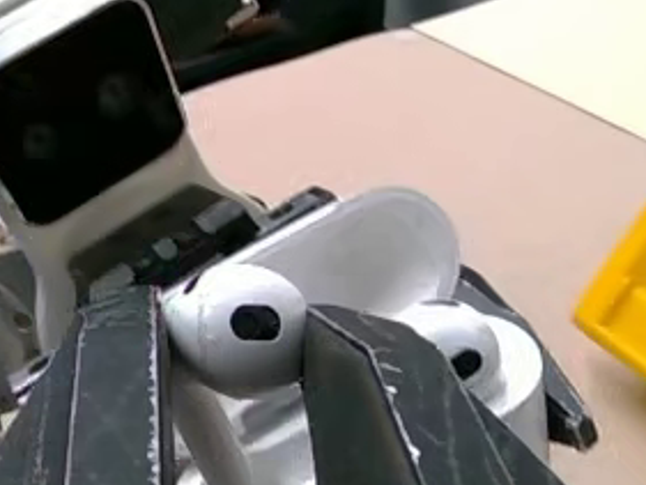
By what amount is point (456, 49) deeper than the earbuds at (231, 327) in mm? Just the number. 631
